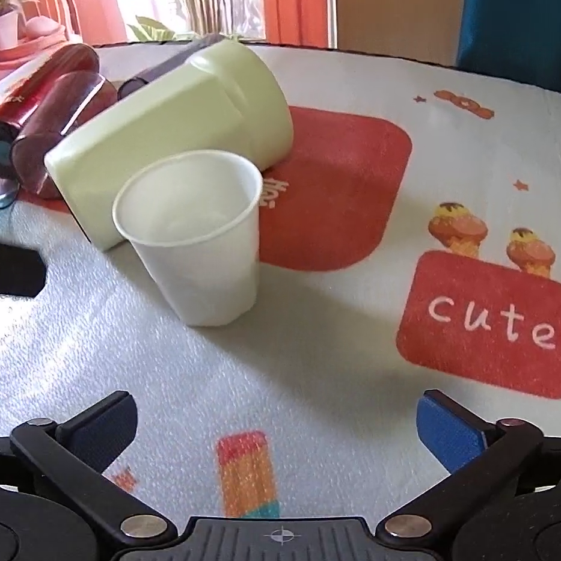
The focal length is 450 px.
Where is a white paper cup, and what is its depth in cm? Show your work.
Location: (186, 212)
Opposite edges: (181, 320), (189, 152)
Span in the image = √((189 - 181)² + (320 - 152)²) = 168 px
Real span ≈ 7.9 cm
Distance from the camera = focal length × real span / span in the image = 450 × 7.9 / 168 = 21.2 cm
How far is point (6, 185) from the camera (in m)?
0.291
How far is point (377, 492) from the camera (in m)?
0.156
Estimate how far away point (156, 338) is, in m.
0.210
